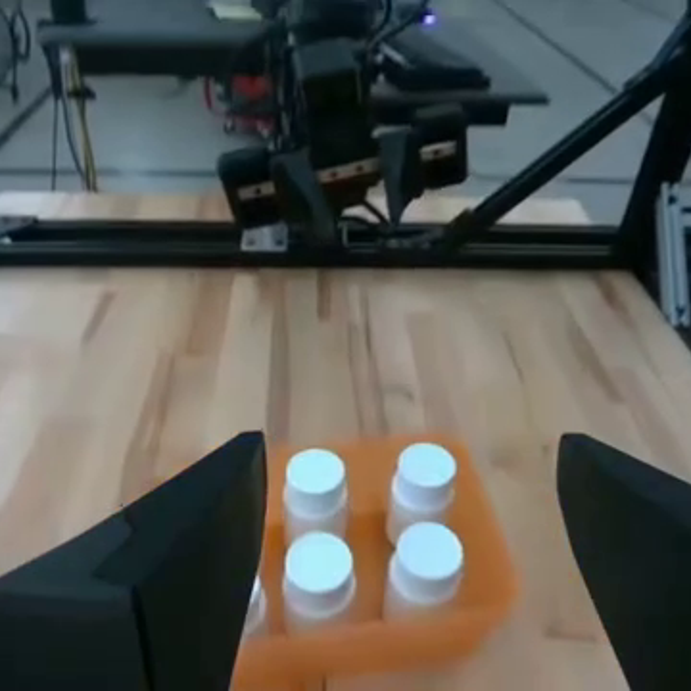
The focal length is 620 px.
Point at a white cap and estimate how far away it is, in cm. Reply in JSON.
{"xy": [317, 492], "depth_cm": 36.2}
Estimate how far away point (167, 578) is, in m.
0.064
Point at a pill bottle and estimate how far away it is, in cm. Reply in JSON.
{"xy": [321, 582], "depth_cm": 31.8}
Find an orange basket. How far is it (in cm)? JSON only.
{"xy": [367, 643], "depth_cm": 33.8}
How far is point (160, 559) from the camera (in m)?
0.063
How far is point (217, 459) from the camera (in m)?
0.092
